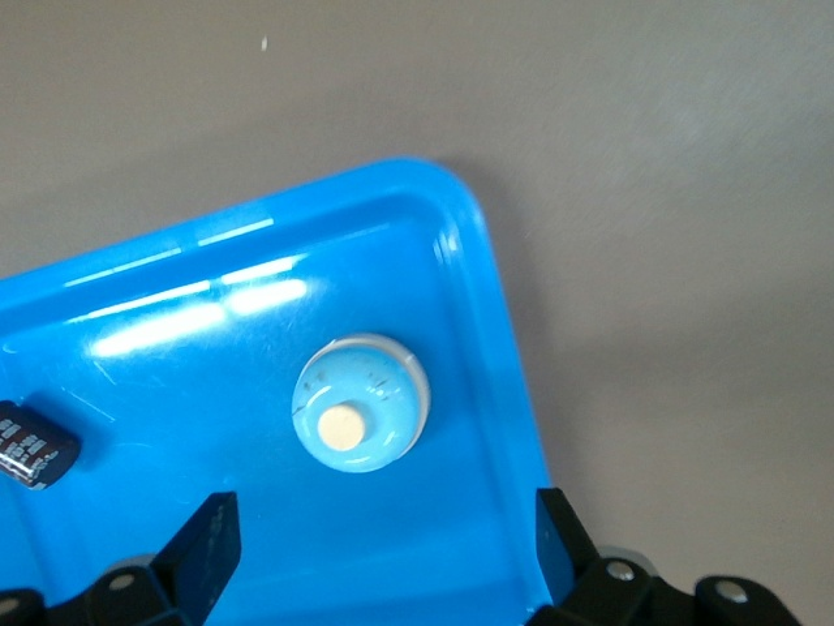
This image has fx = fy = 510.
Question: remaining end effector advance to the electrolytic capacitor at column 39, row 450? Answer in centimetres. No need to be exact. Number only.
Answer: 9

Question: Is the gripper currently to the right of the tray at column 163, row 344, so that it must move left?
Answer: Yes

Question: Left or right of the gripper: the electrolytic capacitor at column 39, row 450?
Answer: left

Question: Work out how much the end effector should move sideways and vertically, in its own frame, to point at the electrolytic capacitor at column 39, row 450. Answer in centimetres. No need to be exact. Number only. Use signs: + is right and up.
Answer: (-19, -2)

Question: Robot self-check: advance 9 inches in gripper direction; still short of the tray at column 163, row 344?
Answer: No

